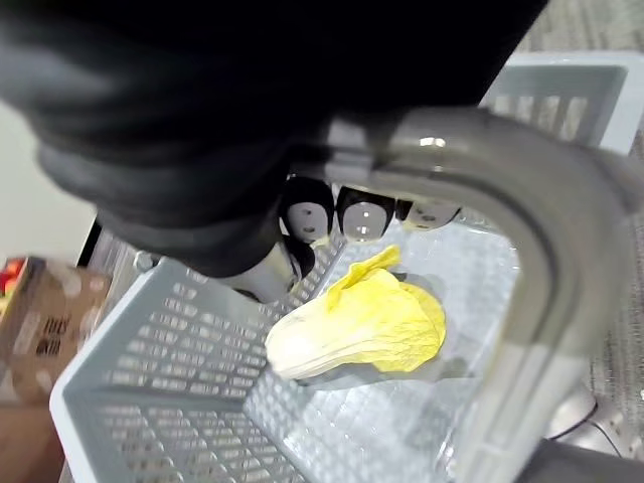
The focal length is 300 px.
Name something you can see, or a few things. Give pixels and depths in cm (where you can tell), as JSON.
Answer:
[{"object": "yellow napa cabbage", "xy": [357, 327]}, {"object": "basket", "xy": [162, 341], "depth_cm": 28.7}]

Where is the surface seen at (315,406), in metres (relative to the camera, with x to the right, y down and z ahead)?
(0.002, 0.179, 0.355)

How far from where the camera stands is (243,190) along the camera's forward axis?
58 millimetres

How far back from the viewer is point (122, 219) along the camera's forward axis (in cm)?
6.1

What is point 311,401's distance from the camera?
0.358m

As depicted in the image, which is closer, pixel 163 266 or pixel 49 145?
pixel 49 145

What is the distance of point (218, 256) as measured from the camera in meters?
0.069

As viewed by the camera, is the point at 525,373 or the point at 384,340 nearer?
the point at 525,373

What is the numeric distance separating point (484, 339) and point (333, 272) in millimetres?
195

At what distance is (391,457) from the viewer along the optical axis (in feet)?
1.013

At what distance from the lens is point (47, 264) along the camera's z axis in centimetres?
102.4

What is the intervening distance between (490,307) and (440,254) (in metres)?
0.082

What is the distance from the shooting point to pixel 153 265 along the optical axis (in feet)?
0.854

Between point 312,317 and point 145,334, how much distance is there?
168 millimetres

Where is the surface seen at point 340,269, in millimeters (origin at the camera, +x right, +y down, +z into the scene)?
(37, 22, 421)

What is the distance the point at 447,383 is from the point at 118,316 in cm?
31.8

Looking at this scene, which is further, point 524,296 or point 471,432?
point 471,432

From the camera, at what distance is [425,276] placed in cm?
37.3
